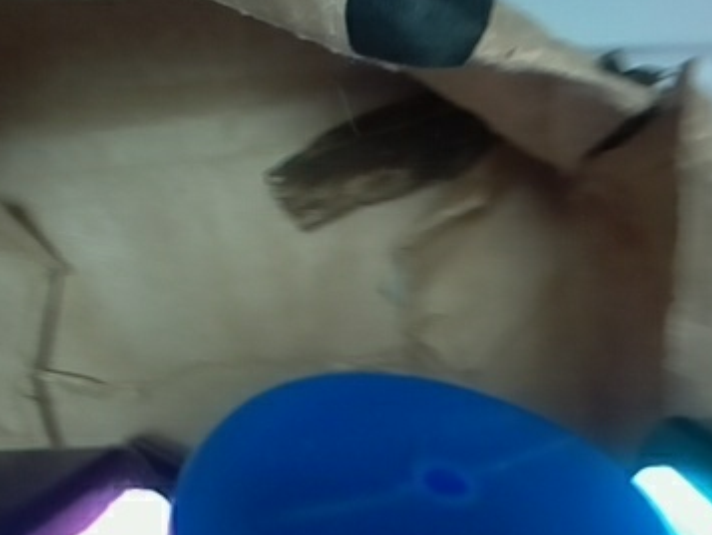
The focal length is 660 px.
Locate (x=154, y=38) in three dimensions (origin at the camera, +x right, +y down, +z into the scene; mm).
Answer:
(-53, -60, 172)

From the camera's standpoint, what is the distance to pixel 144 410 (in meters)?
0.188

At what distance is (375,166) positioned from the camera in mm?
179

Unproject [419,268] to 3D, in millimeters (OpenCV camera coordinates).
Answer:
(19, 0, 193)

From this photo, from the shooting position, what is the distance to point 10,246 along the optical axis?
0.182m

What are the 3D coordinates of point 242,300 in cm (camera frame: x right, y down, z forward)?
(-3.3, 0.9, 19.0)

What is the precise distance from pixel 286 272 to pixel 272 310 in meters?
0.012

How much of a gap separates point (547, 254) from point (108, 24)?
13.6 cm

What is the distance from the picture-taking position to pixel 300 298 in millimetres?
192

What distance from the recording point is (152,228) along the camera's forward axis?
0.186 metres

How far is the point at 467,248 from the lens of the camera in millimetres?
193

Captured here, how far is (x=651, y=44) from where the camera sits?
19.4 cm

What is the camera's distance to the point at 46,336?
0.185 metres

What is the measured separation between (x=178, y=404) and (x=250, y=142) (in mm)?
77

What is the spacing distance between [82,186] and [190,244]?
0.034 metres

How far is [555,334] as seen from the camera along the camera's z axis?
19.6 centimetres
